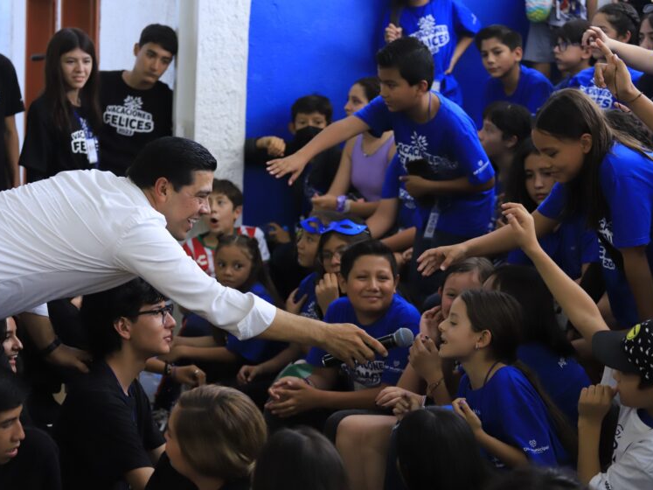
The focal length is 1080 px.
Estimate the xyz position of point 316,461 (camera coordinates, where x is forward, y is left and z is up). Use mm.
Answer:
(2572, 25, -517)

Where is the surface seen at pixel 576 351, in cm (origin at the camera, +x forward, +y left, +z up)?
(407, -95, -40)

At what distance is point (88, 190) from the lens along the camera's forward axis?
11.7 ft

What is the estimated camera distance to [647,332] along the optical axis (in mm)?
3154

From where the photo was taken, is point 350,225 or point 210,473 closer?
point 210,473

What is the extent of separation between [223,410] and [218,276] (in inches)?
100

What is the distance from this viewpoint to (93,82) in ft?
20.3

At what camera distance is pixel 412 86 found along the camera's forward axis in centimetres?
519

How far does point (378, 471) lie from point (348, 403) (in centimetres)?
58

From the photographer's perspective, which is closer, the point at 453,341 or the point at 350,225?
the point at 453,341

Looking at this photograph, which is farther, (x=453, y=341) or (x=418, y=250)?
(x=418, y=250)

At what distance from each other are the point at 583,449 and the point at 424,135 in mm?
2321

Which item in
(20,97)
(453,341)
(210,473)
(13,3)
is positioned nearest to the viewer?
(210,473)

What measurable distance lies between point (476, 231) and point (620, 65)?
195cm

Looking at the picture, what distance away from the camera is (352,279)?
14.8ft

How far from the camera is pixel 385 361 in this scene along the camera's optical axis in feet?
14.6

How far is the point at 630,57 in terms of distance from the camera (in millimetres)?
4441

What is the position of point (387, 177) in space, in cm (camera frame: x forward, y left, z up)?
(601, -34, 38)

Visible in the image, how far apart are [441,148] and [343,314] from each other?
1.12 metres

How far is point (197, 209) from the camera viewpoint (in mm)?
3714

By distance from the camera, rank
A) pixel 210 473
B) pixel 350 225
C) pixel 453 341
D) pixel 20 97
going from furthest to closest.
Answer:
pixel 20 97
pixel 350 225
pixel 453 341
pixel 210 473

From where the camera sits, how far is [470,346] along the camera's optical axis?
3.63 metres

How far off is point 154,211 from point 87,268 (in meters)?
0.28
